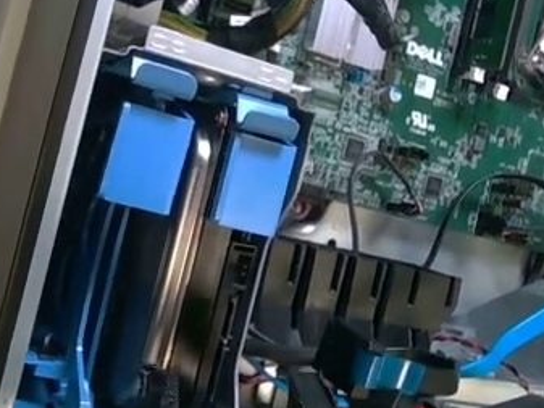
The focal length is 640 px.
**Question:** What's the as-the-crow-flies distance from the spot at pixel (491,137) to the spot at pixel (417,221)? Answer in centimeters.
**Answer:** 6.7 cm

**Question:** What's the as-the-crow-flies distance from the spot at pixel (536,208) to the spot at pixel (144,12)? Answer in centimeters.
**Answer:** 30.5 cm

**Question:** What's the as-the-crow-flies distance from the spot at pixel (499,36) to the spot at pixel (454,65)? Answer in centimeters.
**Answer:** 3.1 cm

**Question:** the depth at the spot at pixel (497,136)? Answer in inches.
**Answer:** 15.9 in

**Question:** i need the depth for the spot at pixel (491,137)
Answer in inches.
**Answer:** 15.8 in

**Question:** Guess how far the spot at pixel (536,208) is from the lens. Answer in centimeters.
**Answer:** 42.4 cm

